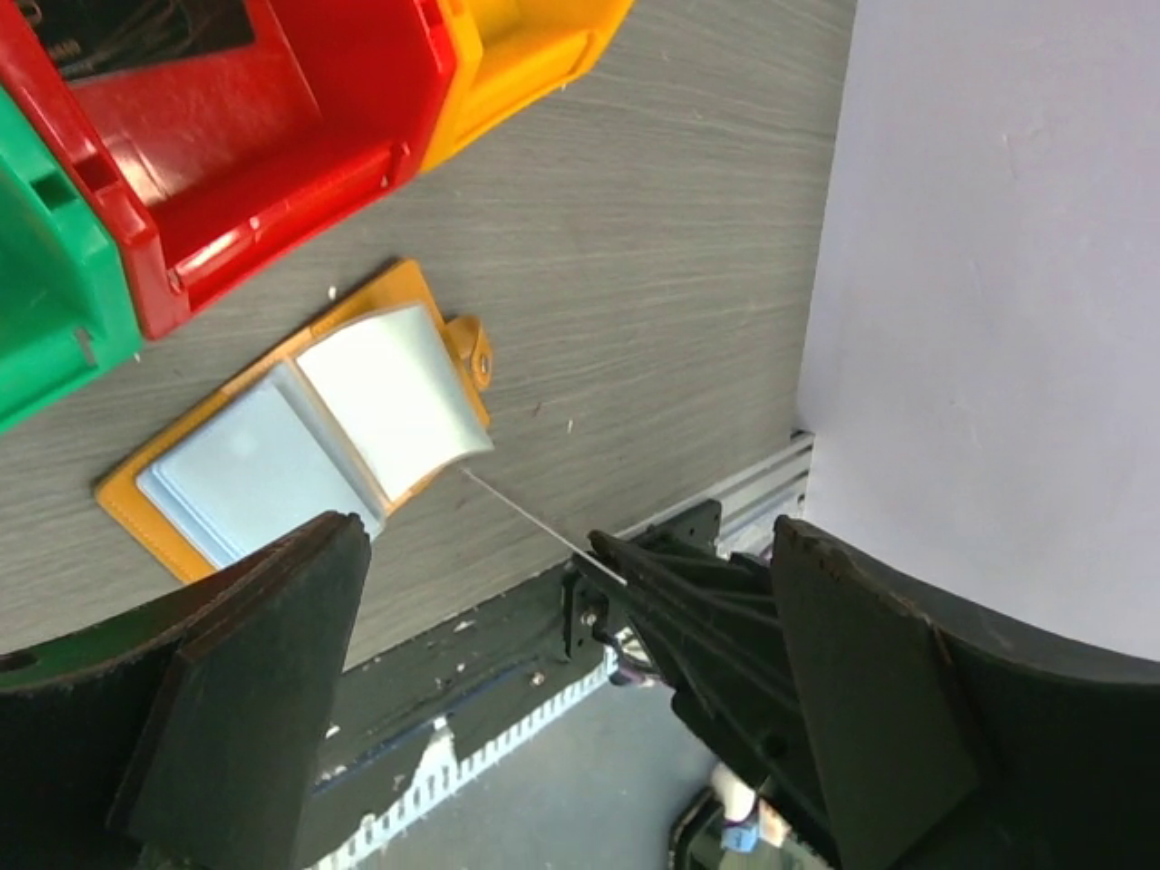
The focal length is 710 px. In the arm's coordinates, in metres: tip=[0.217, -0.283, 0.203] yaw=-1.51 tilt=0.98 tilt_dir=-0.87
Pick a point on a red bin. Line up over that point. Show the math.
Red bin: at (211, 162)
Spot straight below the gripper: (176, 372)
Gap right in the image ~ 0.023 m
Gap up in the image ~ 0.074 m
Image right, in the arm's axes = (cos(yaw), sin(yaw)) = (cos(-1.51), sin(-1.51)) = (0.061, -0.998)
Image up, in the arm's axes = (-sin(yaw), cos(yaw)) = (0.998, 0.061)
Move = gap right * image right + gap up * image up = 0.023 * (0.061, -0.998) + 0.074 * (0.998, 0.061) = (0.075, -0.018) m
New position = tip + move = (0.217, -0.283) + (0.075, -0.018) = (0.292, -0.301) m
Distance to move = sqrt(0.075**2 + (-0.018)**2) = 0.077 m
Lined up before the move (within 0.02 m)? 0.077 >= 0.02, so no
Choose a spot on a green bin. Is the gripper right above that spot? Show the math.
Green bin: at (66, 307)
Spot straight below the gripper: (176, 372)
Gap right in the image ~ -0.040 m
Gap up in the image ~ 0.034 m
Image right, in the arm's axes = (cos(yaw), sin(yaw)) = (cos(-1.51), sin(-1.51)) = (0.061, -0.998)
Image up, in the arm's axes = (-sin(yaw), cos(yaw)) = (0.998, 0.061)
Move = gap right * image right + gap up * image up = -0.040 * (0.061, -0.998) + 0.034 * (0.998, 0.061) = (0.031, 0.042) m
New position = tip + move = (0.217, -0.283) + (0.031, 0.042) = (0.248, -0.241) m
Distance to move = sqrt(0.031**2 + 0.042**2) = 0.052 m
Lined up (within 0.02 m)? 0.052 >= 0.02, so no
